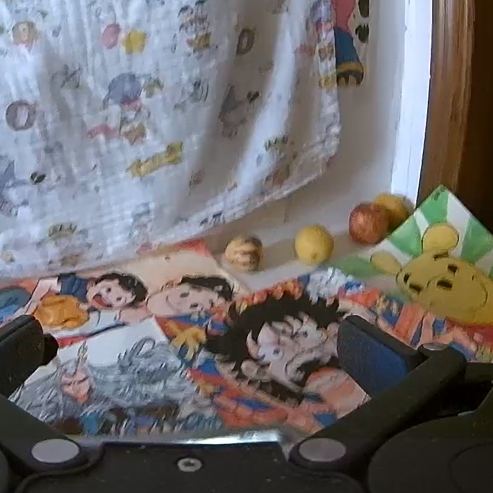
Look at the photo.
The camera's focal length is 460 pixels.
Prompt: The plain yellow round fruit at (314, 242): how wide?
Response: 2.2 in

Prompt: Quick one: the plain yellow round fruit at (314, 242) or the printed white cloth at (13, 33), which is farther out from the camera?
Response: The plain yellow round fruit

